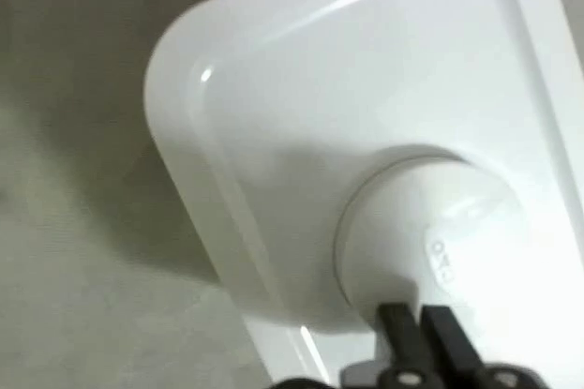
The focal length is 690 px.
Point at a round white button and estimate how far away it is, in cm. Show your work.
Position in the image: (420, 214)
Endpoints: (336, 244), (527, 229)
Size in pixels = √((527 - 336)² + (244 - 229)²) = 192 px
Physical size ≈ 5.0 cm
Depth = focal length × physical size / size in pixels = 690 × 5.0 / 192 = 18.0 cm
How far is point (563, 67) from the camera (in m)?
0.183
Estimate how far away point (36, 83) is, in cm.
30.7
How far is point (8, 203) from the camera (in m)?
0.322
